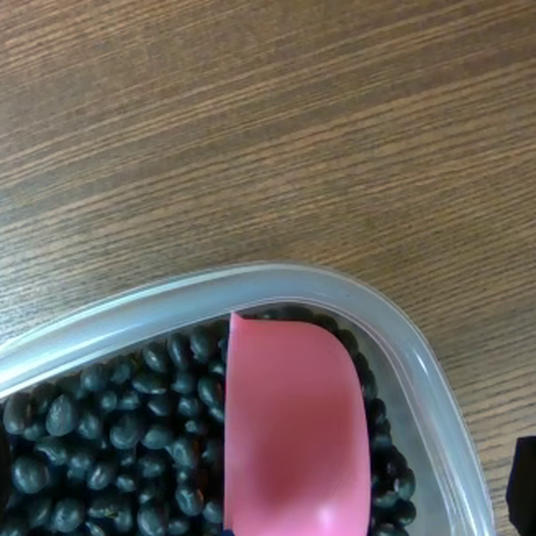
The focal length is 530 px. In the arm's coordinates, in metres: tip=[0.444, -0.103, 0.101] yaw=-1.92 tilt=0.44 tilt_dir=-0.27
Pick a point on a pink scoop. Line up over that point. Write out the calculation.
Pink scoop: pixel (297, 487)
Spot straight below the gripper: (273, 410)
Error right in the picture ≈ 0.007 m
Error up in the picture ≈ -0.018 m
Picture right, in the arm's axes = (cos(yaw), sin(yaw)) = (cos(-1.92), sin(-1.92)) = (-0.342, -0.940)
Picture up, in the arm's axes = (-sin(yaw), cos(yaw)) = (0.940, -0.342)
Move = error right * picture right + error up * picture up = 0.007 * (-0.342, -0.940) + (-0.018) * (0.940, -0.342) = (-0.019, 0.000) m
Target = tip + move = (0.444, -0.103) + (-0.019, 0.000) = (0.425, -0.103) m
Length of the move = sqrt((-0.019)^2 + 0.000^2) = 0.019 m
Lined up to begin with (within 0.02 m)? 0.019 < 0.02, so yes
